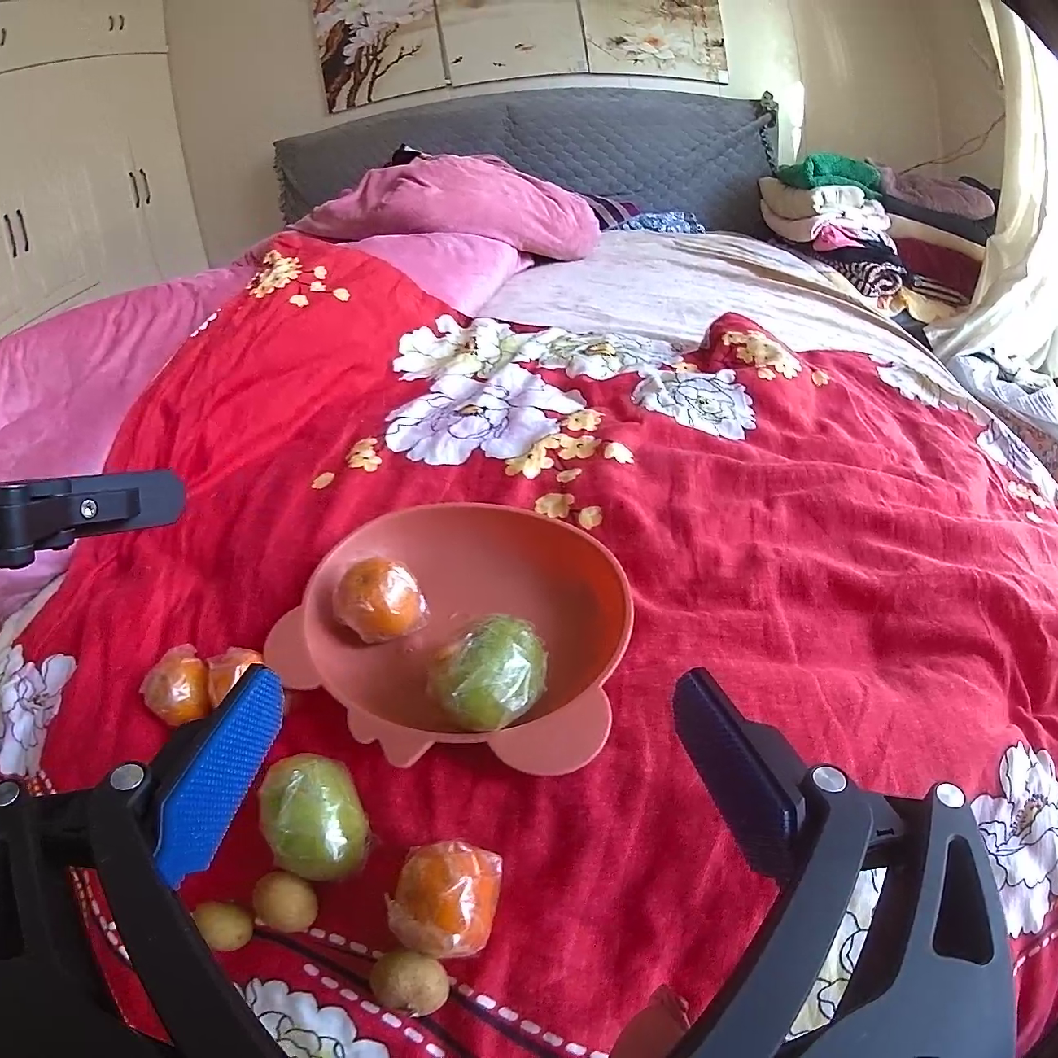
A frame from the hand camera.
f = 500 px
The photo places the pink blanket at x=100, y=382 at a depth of 35.0 cm.
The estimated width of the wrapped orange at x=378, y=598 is 4.2 cm.
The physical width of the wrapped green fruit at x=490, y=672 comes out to 4.7 cm.
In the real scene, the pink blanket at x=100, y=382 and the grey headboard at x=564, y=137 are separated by 190.5 cm, point to point.
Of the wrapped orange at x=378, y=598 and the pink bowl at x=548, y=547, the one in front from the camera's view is the wrapped orange.
